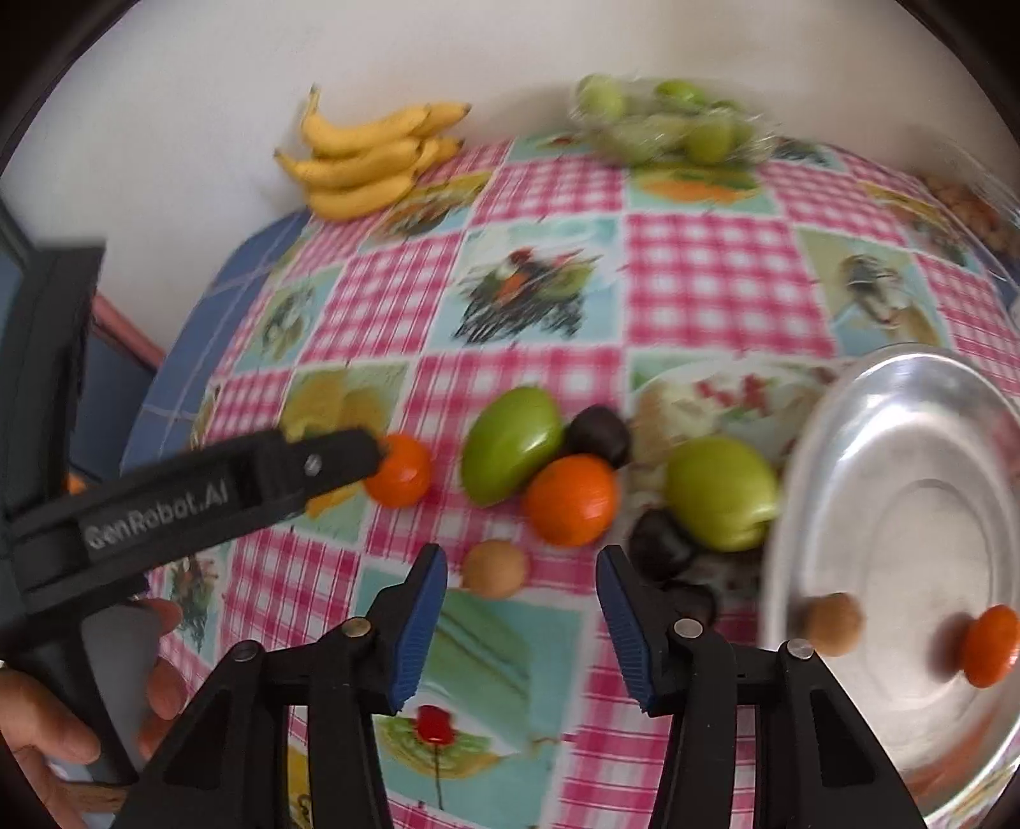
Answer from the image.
<question>If you put the orange at (572, 499) next to the small brown round fruit at (494, 571) on a table, which would be longer?</question>
<answer>the orange</answer>
<question>Considering the location of the small brown round fruit at (494, 571), what displacement along the camera's left/right, up/down and forward/back would the orange at (572, 499) need to reach it? Report lengths in inches.</question>
<answer>left 1.1 in; down 1.2 in; forward 0.3 in</answer>
